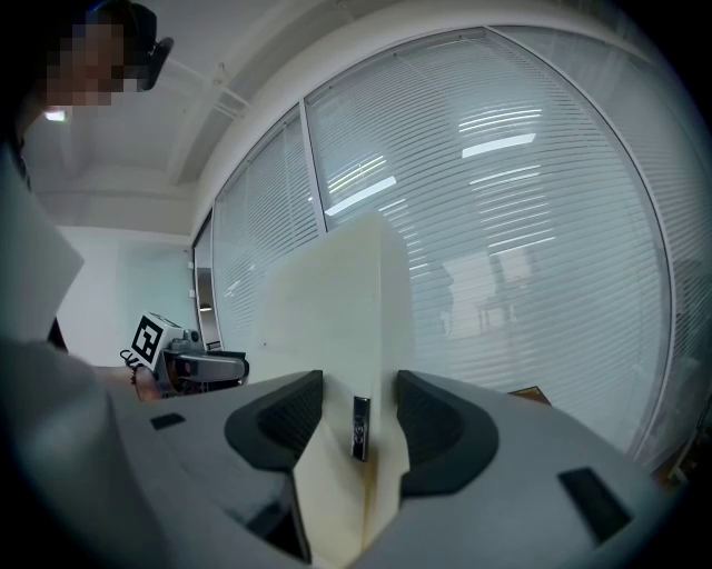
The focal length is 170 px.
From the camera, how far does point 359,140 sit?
18.67 inches

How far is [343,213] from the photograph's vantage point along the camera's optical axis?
0.51 metres

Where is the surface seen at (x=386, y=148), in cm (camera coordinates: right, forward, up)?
(9.2, 43.1, 42.2)

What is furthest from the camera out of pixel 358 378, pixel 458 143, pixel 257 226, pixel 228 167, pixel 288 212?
pixel 228 167

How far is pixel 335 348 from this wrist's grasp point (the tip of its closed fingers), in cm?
1.5

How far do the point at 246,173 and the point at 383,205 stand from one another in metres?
1.02

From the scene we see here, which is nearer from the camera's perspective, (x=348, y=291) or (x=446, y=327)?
(x=348, y=291)

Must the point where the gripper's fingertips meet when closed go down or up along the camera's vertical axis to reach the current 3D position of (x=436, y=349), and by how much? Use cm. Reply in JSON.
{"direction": "down", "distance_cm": 10.9}

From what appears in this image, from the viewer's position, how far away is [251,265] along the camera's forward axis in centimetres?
76.3

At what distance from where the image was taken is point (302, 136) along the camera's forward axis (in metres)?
0.61

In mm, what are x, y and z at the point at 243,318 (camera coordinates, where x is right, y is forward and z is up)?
(-627, 815, -187)

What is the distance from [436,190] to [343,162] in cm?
33.6

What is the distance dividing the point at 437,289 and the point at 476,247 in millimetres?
136

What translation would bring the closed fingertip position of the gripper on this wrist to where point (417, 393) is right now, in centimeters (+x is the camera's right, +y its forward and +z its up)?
(4.1, -2.6, -0.8)

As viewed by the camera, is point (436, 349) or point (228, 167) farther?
point (228, 167)

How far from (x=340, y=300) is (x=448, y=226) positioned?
36.8 centimetres

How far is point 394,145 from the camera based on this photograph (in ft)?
1.38

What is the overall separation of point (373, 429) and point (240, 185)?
1336mm

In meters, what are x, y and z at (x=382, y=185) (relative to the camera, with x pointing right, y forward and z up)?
(0.074, 0.444, 0.290)

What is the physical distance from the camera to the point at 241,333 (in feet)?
2.73

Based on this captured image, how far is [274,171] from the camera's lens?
0.70 meters

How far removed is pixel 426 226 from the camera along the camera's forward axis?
1.279 feet

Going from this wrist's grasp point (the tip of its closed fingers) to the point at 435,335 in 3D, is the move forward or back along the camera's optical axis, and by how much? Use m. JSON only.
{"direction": "forward", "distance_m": 0.276}

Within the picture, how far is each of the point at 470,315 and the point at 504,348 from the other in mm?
119

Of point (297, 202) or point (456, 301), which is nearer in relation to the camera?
point (456, 301)

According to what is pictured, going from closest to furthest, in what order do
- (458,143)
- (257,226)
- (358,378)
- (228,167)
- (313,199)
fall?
1. (358,378)
2. (458,143)
3. (313,199)
4. (257,226)
5. (228,167)

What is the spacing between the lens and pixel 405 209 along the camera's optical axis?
414 millimetres
